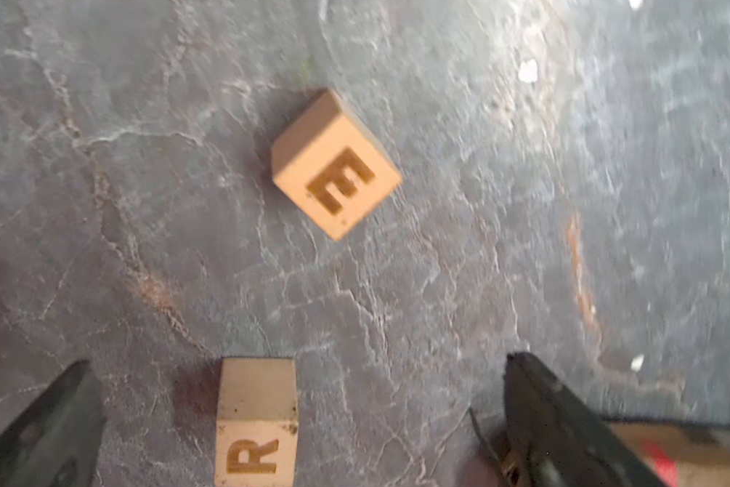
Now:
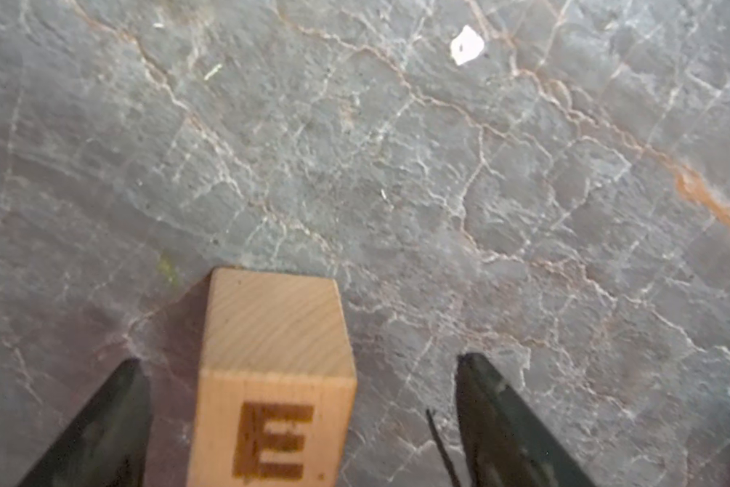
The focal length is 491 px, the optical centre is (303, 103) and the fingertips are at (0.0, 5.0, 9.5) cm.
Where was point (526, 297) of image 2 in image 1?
[460, 235]
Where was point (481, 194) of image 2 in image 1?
[480, 156]
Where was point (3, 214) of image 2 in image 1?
out of view
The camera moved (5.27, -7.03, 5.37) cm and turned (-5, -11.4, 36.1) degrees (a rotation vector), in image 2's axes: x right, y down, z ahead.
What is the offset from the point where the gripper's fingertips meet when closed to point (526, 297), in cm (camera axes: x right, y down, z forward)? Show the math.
In image 1: (460, 235)
Lens distortion: small
Without the rotation = (460, 235) rotated by (5, 11.4, -36.1) degrees = (609, 44)
Disparity in y = 44 - 297 = -253 px
Pixels from centre = 44 - 103 = -59 px
Depth = (focal length * move down - pixels from centre * move ahead) / disparity = (491 * (-7.03) - (-59) * 5.37) / (-253) = (-3451.73 - (-316.83)) / (-253) = -3134.9 / (-253) = 12.4 cm
Right of the camera ~ 5.7 cm
Down from the camera ~ 4.6 cm
Offset = (right, down, depth) - fingertips = (5.7, 4.6, 12.4) - (0.0, 5.0, 9.5) = (5.7, -0.4, 2.9) cm
Would closing now pinch that exact spot? no
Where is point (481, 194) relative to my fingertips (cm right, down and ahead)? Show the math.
In image 1: (480, 156)
Lens distortion: small
Without the rotation = (480, 156) rotated by (5, 11.4, -36.1) degrees = (578, -39)
Disparity in y = -39 - 194 = -233 px
Pixels from centre = -39 - 103 = -142 px
Depth = (focal length * move down - pixels from centre * move ahead) / disparity = (491 * (-7.03) - (-142) * 5.37) / (-233) = (-3451.73 - (-762.54)) / (-233) = -2689.19 / (-233) = 11.5 cm
Right of the camera = (x - centre x) * depth / focal length = (481 - 303) * 11.5 / 491 = 4.2 cm
Down from the camera = (y - centre y) * depth / focal length = (194 - 103) * 11.5 / 491 = 2.1 cm
Offset = (right, down, depth) - fingertips = (4.2, 2.1, 11.5) - (0.0, 5.0, 9.5) = (4.2, -2.9, 2.0) cm
Would closing now pinch that exact spot? no
